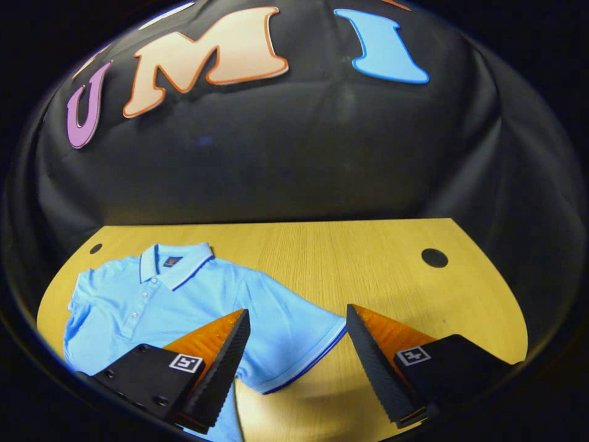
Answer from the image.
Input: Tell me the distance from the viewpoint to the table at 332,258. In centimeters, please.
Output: 30.5 cm
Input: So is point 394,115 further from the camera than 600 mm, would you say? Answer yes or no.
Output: no
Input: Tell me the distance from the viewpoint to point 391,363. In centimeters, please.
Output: 6.0 cm
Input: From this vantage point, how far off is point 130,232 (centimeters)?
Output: 41.0 cm
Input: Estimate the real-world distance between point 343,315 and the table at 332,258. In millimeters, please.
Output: 114 mm
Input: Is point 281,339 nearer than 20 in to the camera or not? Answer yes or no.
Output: yes
